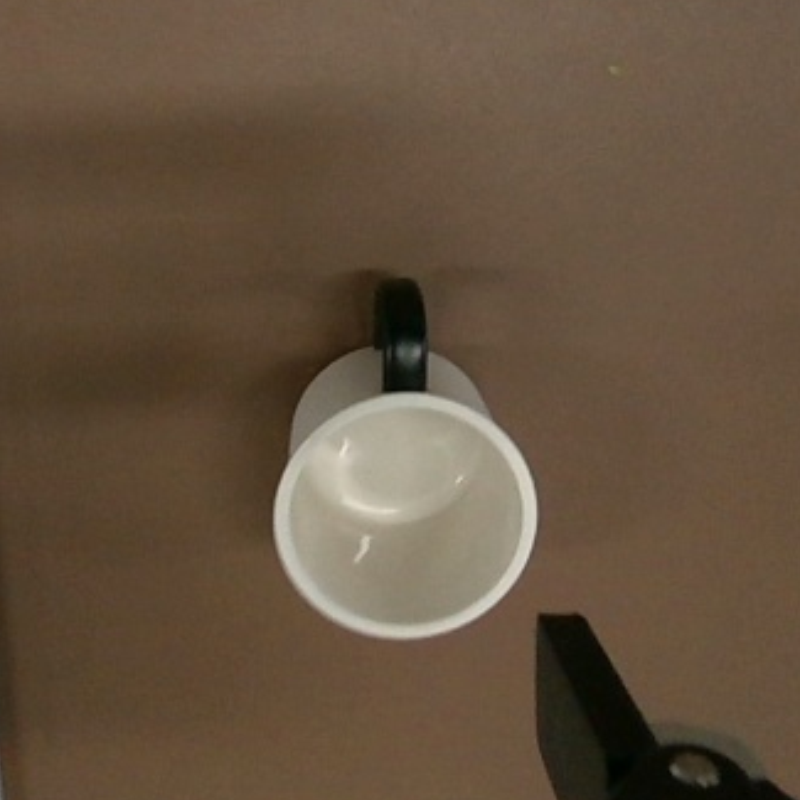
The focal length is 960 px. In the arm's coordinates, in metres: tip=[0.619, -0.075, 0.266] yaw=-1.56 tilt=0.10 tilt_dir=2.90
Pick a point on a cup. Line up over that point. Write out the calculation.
Cup: at (407, 498)
Going straight down, the gripper lands at: (301, 303)
Error right in the picture: about 0.046 m
Error up in the picture: about -0.087 m
Picture right, in the arm's axes = (cos(yaw), sin(yaw)) = (cos(-1.56), sin(-1.56)) = (0.011, -1.000)
Picture up, in the arm's axes = (-sin(yaw), cos(yaw)) = (1.000, 0.011)
Move = error right * picture right + error up * picture up = 0.046 * (0.011, -1.000) + (-0.087) * (1.000, 0.011) = (-0.086, -0.047) m
Target = tip + move = (0.619, -0.075) + (-0.086, -0.047) = (0.533, -0.122) m
Distance to move = sqrt((-0.086)^2 + (-0.047)^2) = 0.098 m
Lined up to begin with (within 0.02 m)? 0.098 >= 0.02, so no
